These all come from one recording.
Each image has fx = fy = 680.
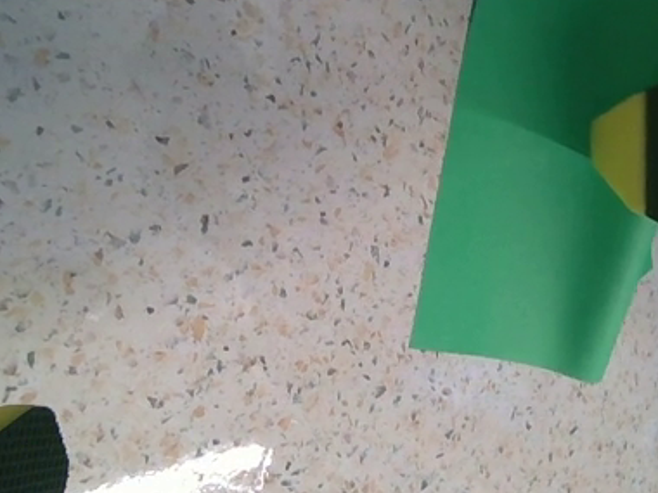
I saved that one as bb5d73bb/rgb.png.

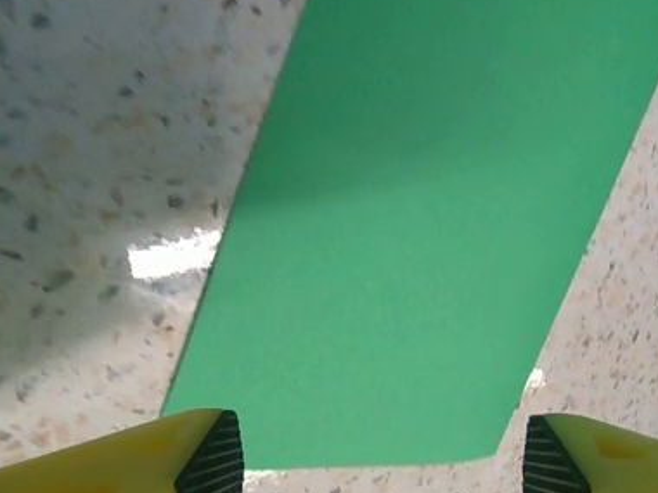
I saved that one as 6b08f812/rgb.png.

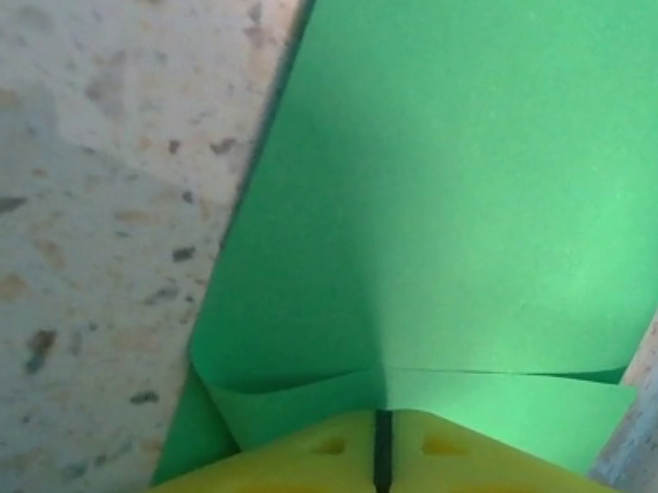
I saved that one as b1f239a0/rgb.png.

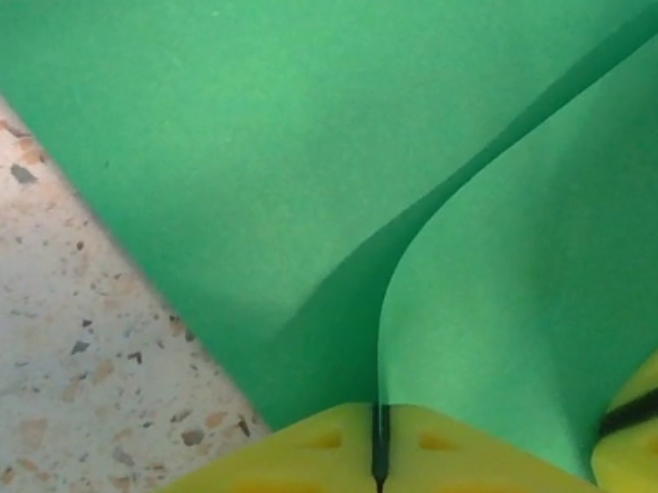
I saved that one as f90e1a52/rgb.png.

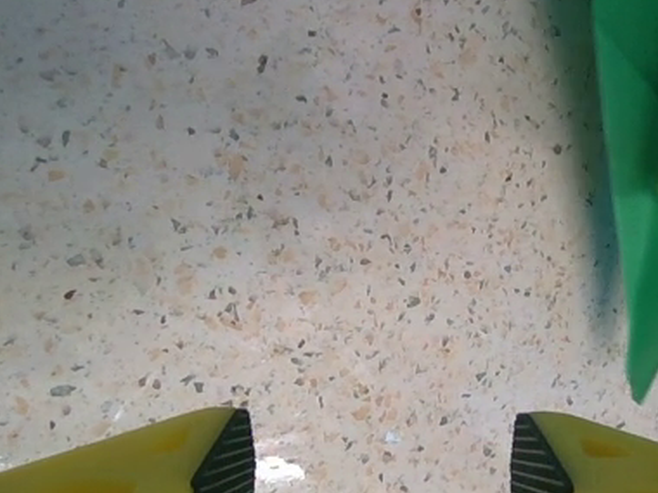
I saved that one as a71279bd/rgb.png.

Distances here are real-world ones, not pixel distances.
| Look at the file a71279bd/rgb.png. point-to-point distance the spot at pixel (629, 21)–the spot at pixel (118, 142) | 15 cm |
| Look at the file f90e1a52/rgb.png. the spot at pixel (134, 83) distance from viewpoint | 9 cm |
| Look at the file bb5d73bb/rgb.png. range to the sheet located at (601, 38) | 22 cm |
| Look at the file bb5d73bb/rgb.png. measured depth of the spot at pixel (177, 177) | 15 cm |
